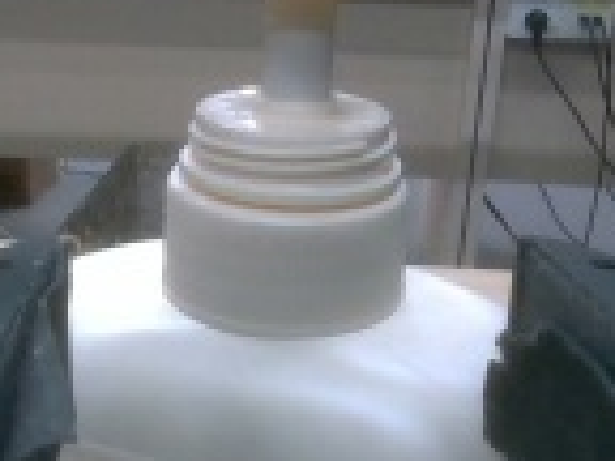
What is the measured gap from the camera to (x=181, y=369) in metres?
0.129

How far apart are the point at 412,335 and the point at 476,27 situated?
160.0cm

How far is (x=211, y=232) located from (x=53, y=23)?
5.528 ft

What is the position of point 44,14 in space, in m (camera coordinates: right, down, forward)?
(-0.491, -0.403, 1.693)

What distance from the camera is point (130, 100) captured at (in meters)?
1.760

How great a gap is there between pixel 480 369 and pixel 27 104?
176.2cm

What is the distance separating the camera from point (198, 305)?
133 millimetres

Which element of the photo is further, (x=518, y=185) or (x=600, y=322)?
(x=518, y=185)

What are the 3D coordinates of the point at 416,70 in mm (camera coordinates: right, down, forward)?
(190, -288, 1711)

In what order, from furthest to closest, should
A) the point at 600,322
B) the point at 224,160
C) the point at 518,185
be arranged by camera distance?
the point at 518,185 > the point at 224,160 > the point at 600,322

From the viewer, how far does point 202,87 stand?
1.743m

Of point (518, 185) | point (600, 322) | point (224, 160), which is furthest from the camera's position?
point (518, 185)

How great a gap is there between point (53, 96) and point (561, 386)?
1.773 meters

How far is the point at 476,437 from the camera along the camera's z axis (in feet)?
0.345

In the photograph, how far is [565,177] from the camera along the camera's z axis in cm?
178.0

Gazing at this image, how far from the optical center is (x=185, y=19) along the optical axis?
1.688m

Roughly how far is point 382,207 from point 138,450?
4.8 centimetres

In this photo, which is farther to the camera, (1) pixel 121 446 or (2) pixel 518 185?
(2) pixel 518 185

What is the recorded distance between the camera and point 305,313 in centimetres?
12.9

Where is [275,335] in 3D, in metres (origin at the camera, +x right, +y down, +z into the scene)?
(-0.005, 0.015, 0.130)

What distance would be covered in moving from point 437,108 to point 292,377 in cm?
164.8

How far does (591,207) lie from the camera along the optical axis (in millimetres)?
1844
